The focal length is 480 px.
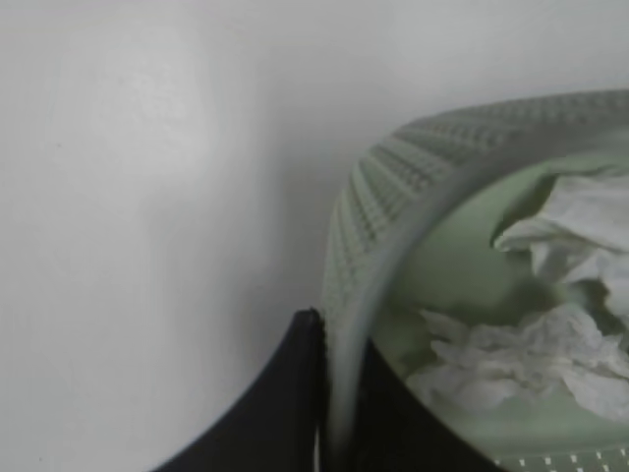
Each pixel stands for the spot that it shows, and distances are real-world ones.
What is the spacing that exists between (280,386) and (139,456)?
0.670 ft

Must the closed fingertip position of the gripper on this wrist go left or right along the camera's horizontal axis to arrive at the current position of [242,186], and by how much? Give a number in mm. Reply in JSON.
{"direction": "left", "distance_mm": 36}

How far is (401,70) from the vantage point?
222 millimetres

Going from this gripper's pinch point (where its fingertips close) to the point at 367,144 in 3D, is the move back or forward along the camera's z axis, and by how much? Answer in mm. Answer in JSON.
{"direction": "forward", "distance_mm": 107}

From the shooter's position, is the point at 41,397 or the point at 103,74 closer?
the point at 103,74

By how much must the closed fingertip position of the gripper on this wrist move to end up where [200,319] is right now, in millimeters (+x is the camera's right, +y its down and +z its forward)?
(-57, 16, 114)

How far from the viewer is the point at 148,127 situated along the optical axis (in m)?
0.211

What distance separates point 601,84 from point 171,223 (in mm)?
217

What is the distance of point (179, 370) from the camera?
0.785 feet

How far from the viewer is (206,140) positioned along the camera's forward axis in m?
0.216

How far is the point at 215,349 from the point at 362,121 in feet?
0.432

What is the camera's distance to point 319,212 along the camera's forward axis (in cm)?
23.1

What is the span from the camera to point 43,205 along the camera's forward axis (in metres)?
0.212

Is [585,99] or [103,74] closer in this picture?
[103,74]

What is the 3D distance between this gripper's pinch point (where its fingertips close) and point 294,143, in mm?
122

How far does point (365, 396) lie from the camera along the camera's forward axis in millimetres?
81

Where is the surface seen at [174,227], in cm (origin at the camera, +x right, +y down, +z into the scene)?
(-6.4, 0.4, 22.3)

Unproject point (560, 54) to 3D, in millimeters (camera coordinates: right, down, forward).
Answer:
(117, -79, 232)

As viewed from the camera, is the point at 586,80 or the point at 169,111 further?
the point at 586,80

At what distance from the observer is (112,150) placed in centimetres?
21.1

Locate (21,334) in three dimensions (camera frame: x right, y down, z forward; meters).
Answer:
(-0.134, 0.052, 0.223)

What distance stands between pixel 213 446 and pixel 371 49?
0.622 ft

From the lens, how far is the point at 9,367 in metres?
0.226

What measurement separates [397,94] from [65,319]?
18.5 cm

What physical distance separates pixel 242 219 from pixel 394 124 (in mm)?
84
